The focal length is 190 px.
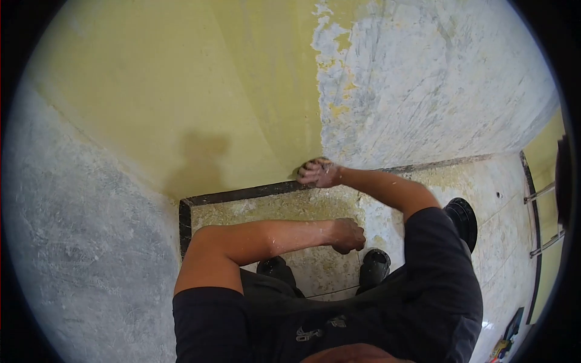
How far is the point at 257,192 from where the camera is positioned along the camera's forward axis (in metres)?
0.734

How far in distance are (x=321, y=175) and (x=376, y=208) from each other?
13.97 inches

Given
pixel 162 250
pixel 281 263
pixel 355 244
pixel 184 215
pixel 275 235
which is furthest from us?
pixel 184 215

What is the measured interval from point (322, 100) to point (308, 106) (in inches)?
1.20

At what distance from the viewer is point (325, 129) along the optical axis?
0.421 m

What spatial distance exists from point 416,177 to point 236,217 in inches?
33.74

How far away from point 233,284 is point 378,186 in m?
0.343

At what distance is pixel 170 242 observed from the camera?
55.9 cm

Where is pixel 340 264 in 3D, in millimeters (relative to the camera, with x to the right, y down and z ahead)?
(206, 317, 645)

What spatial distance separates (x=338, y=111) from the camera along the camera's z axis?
0.366 m

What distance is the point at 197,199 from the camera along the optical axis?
720 millimetres

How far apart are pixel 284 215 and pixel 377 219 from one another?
1.278 feet

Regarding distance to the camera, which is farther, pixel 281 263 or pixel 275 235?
pixel 281 263

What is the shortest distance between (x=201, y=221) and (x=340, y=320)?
0.688m

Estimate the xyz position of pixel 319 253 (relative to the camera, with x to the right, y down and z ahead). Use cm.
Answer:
(12.7, 27.3, 67.1)

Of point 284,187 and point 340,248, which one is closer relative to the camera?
point 340,248

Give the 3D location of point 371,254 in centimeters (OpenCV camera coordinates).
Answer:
(32.8, 27.9, 62.4)

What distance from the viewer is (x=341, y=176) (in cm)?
50.4

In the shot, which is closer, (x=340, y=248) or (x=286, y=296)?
(x=286, y=296)

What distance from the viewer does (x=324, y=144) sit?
47.8 cm

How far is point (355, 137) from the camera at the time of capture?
463mm

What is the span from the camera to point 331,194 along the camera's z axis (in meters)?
0.748

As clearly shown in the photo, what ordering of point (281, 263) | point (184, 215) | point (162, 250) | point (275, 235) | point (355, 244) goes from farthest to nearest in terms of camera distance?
1. point (184, 215)
2. point (281, 263)
3. point (162, 250)
4. point (355, 244)
5. point (275, 235)
